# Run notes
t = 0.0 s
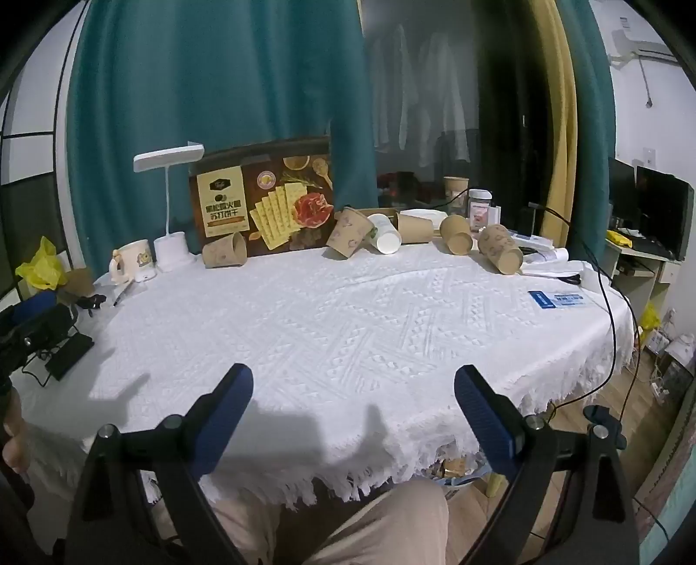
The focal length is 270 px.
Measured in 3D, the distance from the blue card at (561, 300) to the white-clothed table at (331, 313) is 14.6 in.
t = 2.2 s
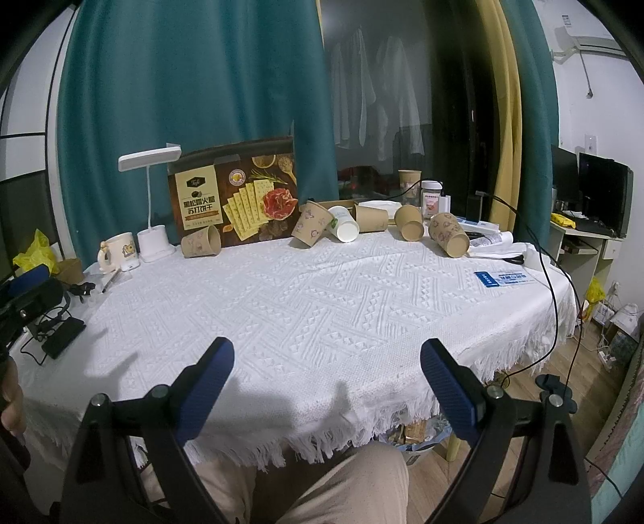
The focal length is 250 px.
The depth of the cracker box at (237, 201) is 22.6 in.
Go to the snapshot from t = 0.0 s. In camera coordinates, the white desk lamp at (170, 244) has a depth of 22.1 in.
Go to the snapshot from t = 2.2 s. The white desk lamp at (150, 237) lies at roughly 22.4 in from the camera.
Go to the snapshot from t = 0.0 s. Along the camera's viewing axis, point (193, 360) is 10.8 in out.
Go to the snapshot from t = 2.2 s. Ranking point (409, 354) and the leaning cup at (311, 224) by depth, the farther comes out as the leaning cup at (311, 224).
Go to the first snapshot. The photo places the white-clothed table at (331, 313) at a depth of 14.3 in.
